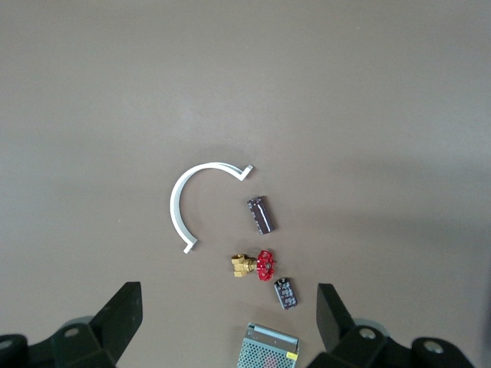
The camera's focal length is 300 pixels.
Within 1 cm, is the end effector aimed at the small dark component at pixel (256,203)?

No.

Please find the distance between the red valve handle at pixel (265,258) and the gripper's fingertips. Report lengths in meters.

0.347 m.

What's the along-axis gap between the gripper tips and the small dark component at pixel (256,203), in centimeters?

34.4 cm.

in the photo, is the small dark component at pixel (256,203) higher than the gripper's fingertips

Yes.

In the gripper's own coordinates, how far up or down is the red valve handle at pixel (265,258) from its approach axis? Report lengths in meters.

Down: 0.088 m.

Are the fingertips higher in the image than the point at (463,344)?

Yes.

